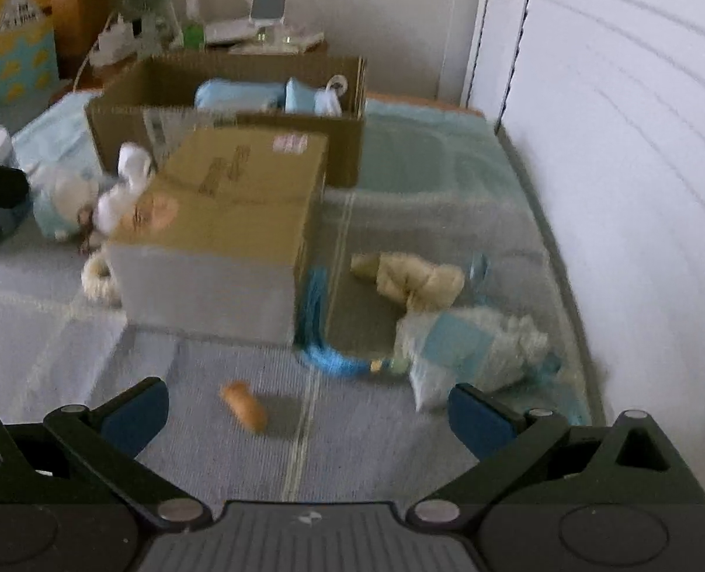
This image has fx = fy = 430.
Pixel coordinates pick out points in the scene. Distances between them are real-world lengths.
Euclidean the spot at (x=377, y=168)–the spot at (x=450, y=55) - 720 millimetres.
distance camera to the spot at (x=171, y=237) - 188 millimetres.
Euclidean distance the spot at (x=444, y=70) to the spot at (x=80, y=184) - 896 millimetres.
